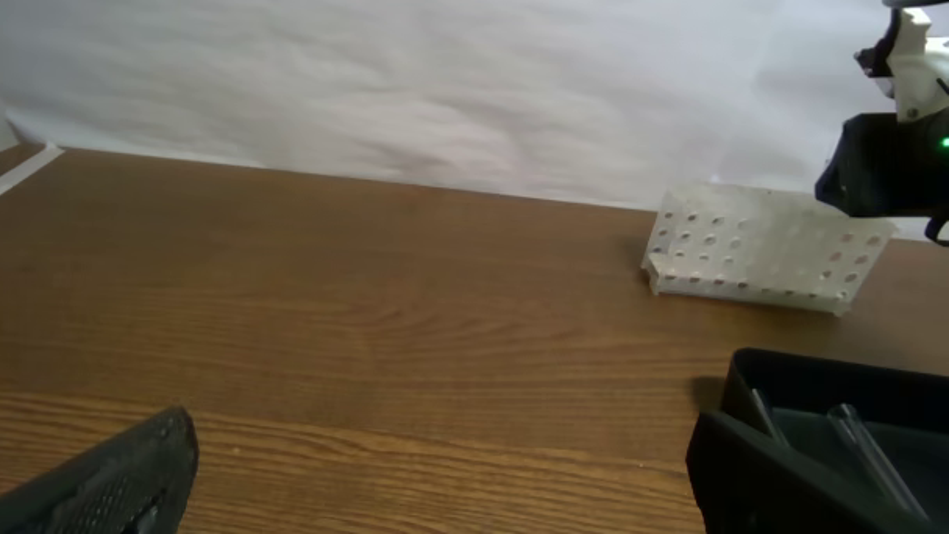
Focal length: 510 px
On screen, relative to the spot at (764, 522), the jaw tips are higher.
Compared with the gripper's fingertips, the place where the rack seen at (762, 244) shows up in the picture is higher.
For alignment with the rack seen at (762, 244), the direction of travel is right.
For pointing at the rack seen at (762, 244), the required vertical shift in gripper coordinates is down.
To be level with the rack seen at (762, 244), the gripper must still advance 0.337 metres.
